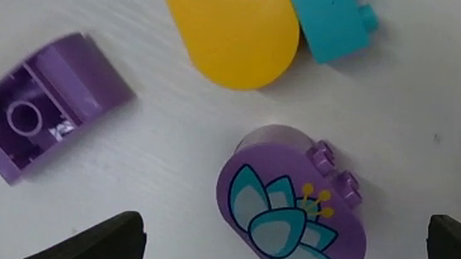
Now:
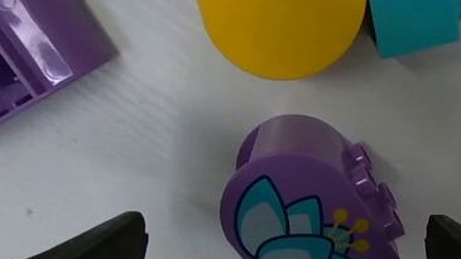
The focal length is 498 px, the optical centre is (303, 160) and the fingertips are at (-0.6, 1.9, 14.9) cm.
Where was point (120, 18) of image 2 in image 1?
[134, 69]
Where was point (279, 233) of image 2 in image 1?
[263, 209]
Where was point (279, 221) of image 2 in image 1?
[262, 199]
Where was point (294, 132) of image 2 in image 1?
[269, 133]
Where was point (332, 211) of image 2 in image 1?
[301, 186]
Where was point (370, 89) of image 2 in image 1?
[323, 96]
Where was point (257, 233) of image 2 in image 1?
[246, 211]
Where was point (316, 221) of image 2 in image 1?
[290, 196]
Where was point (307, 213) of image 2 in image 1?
[282, 190]
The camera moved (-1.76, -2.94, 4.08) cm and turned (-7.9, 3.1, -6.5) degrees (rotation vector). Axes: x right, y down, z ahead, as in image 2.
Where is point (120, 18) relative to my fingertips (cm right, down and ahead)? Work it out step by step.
In image 1: (134, 69)
Lens distortion: small
With the camera's turn undone = (134, 69) rotated by (7.9, -3.1, 6.5) degrees = (112, -28)
Disparity in y = -28 - 18 = -46 px
Pixels from centre = -28 - 160 = -188 px
Depth = (focal length * move down - pixels from centre * move ahead) / disparity = (498 * (-2.94) - (-188) * 4.08) / (-46) = (-1464.12 - (-767.04)) / (-46) = -697.08 / (-46) = 15.2 cm
Right of the camera = (x - centre x) * depth / focal length = (120 - 303) * 15.2 / 498 = -5.6 cm
Down from the camera = (y - centre y) * depth / focal length = (18 - 160) * 15.2 / 498 = -4.3 cm
From the fingertips = (right, down, depth) - fingertips = (-5.6, -4.3, 15.2) - (-0.6, 1.9, 14.9) = (-5.0, -6.2, 0.3) cm
Would the fingertips close on that exact spot? no
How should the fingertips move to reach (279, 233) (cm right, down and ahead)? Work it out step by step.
In image 1: (263, 209)
Lens distortion: small
With the camera's turn undone = (263, 209) rotated by (7.9, -3.1, 6.5) degrees = (235, 134)
Disparity in y = 134 - 233 = -99 px
Pixels from centre = 134 - 160 = -26 px
Depth = (focal length * move down - pixels from centre * move ahead) / disparity = (498 * (-2.94) - (-26) * 4.08) / (-99) = (-1464.12 - (-106.08)) / (-99) = -1358.04 / (-99) = 13.7 cm
Right of the camera = (x - centre x) * depth / focal length = (279 - 303) * 13.7 / 498 = -0.7 cm
Down from the camera = (y - centre y) * depth / focal length = (233 - 160) * 13.7 / 498 = 2.0 cm
From the fingertips = (right, down, depth) - fingertips = (-0.7, 2.0, 13.7) - (-0.6, 1.9, 14.9) = (-0.1, 0.1, -1.2) cm
Would the fingertips close on that exact spot? yes
